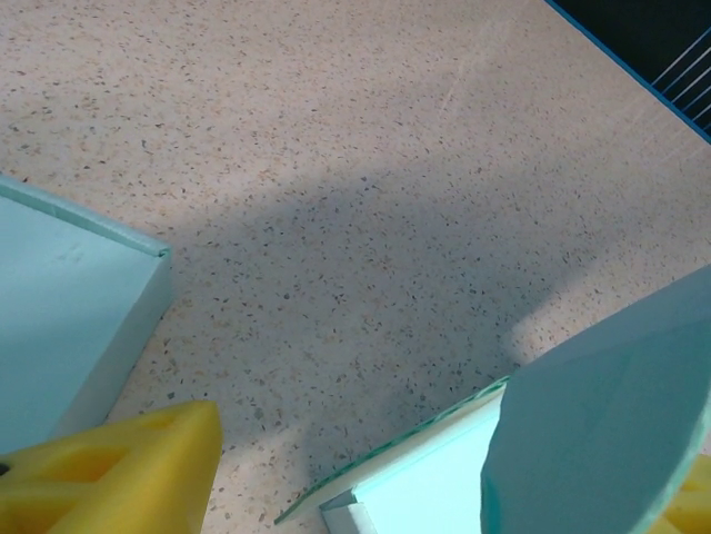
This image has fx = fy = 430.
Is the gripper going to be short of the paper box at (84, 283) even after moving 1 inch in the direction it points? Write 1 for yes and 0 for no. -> 1
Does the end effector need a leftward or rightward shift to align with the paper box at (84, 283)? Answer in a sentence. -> The paper box at (84, 283) lies to the gripper's left.
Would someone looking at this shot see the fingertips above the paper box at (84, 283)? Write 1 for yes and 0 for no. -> 0.
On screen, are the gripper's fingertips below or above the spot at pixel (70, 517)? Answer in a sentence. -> The gripper's fingertips appear above the spot at pixel (70, 517) in the picture.
